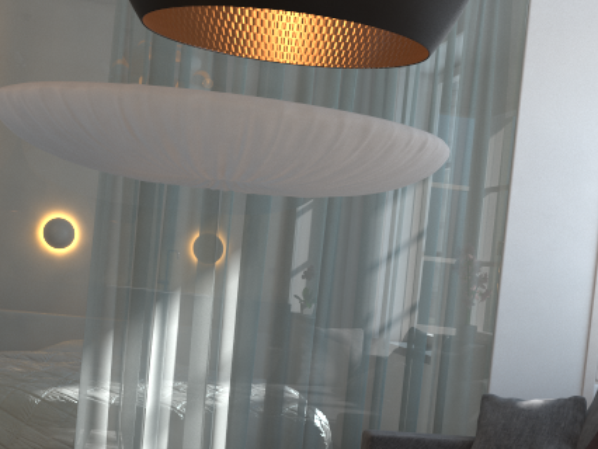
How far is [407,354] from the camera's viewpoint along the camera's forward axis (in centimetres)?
546

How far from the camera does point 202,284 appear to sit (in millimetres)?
5319

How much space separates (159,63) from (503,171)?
1545 mm

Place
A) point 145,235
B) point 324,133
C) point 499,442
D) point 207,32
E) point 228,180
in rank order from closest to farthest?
point 207,32
point 324,133
point 228,180
point 499,442
point 145,235

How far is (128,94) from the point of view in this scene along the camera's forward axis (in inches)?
137

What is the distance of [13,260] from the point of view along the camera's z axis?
5.20 m

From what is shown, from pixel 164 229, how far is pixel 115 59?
2.32ft

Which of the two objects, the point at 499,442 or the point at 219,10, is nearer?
the point at 219,10

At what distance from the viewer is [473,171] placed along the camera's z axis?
552 centimetres

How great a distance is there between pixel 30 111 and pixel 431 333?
2353 millimetres

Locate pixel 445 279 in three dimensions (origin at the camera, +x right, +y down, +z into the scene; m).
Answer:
(0.65, 0.24, 5.49)

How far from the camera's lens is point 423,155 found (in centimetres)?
383

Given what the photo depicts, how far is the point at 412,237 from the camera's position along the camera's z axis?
215 inches

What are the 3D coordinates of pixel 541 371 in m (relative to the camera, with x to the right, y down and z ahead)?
(1.10, 0.66, 5.56)

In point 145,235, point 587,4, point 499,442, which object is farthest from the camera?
point 587,4

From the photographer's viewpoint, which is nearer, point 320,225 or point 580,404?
point 580,404

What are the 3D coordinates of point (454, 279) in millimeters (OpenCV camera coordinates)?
(687, 243, 5499)

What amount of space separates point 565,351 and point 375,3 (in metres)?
4.69

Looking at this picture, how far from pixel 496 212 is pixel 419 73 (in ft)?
2.26

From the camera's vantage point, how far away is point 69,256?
5.23 m

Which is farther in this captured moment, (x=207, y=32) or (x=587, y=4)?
(x=587, y=4)

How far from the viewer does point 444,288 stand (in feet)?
18.0

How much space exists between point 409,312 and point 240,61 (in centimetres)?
128
